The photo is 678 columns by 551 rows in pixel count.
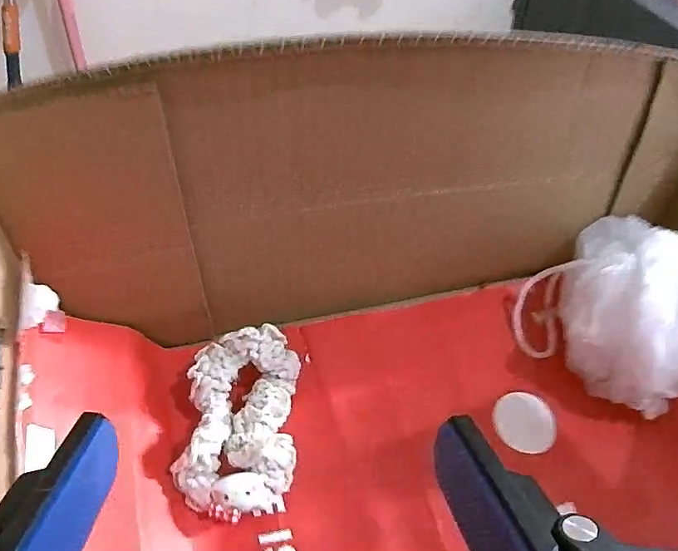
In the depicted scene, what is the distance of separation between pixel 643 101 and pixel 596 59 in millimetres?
45

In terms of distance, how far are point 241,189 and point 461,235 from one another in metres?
0.104

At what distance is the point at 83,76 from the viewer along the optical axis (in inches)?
5.02

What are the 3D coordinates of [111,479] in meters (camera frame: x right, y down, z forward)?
(-0.049, 0.046, 0.099)

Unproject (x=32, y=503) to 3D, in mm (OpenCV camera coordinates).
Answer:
(-51, 39, 69)

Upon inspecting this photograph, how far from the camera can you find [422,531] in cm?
17.7

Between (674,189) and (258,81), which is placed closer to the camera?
(258,81)

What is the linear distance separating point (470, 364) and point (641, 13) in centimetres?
91.5

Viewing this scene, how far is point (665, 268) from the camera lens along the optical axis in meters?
0.193

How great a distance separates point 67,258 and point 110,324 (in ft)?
0.133

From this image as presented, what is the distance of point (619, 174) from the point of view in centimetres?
22.9

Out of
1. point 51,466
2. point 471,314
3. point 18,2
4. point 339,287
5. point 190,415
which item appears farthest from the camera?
point 18,2

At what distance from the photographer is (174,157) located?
0.515ft

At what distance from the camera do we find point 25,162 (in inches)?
5.45

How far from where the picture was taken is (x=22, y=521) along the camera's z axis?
0.064m

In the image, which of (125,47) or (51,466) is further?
(125,47)

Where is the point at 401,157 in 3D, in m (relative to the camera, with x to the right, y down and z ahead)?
(0.024, -0.043, 0.185)

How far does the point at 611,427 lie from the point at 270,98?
0.207 metres

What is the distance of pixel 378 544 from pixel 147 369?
0.387ft

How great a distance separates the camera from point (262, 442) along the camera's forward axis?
177 mm

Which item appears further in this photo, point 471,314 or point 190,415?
point 471,314

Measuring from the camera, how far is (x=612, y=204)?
0.244 meters

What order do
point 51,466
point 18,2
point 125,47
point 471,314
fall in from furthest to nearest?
point 125,47, point 18,2, point 471,314, point 51,466
